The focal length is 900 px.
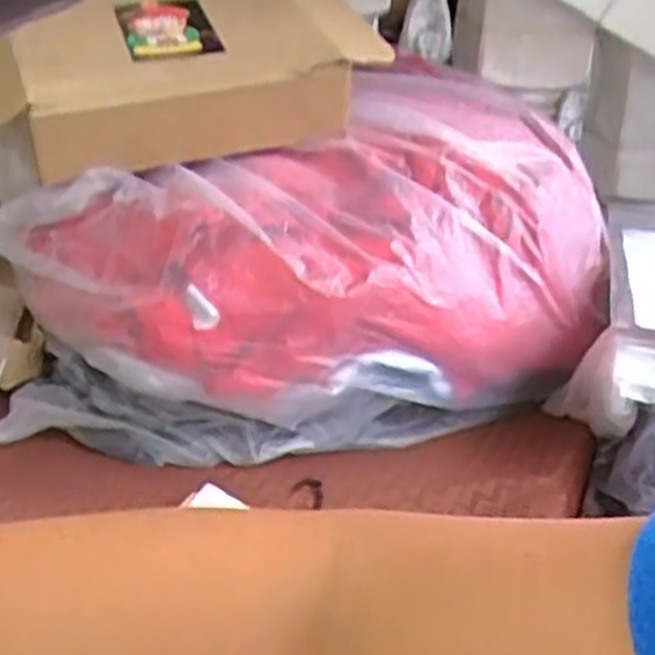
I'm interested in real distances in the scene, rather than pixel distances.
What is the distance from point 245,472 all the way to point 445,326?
0.204 metres

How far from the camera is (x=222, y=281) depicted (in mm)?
665

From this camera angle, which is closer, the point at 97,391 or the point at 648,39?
the point at 97,391

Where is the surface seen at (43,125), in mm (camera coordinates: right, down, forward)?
(-221, -157, 695)

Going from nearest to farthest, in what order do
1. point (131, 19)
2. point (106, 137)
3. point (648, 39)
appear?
point (106, 137) → point (131, 19) → point (648, 39)

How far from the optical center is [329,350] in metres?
0.683

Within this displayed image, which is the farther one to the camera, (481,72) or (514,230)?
(481,72)

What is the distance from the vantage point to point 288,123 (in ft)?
2.502

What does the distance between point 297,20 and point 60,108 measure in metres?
0.241

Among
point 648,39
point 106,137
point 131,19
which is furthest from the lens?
point 648,39

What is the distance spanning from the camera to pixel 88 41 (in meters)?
0.749

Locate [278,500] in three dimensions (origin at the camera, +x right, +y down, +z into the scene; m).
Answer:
(-0.040, 0.141, 0.737)

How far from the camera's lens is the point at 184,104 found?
72.5cm

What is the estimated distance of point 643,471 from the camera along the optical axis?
72.4 cm

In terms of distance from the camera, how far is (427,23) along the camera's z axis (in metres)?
2.214

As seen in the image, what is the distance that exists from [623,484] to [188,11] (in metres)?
0.562

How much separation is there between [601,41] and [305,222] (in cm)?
46.6

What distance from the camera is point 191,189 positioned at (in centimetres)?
71.2

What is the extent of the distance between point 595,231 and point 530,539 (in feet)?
2.192

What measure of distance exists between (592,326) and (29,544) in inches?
25.95

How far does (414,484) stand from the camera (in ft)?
2.475

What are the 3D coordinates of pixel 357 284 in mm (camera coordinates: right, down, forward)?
(22, -32, 664)
